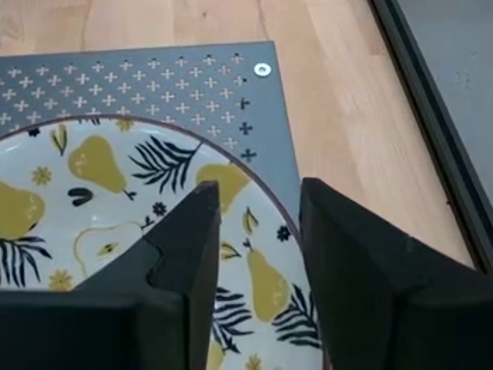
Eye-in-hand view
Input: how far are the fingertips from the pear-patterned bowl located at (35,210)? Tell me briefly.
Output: roughly 7.9 cm
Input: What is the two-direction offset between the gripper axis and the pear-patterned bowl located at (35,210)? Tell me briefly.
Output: Shift 6.8 cm to the left and 2.4 cm down.
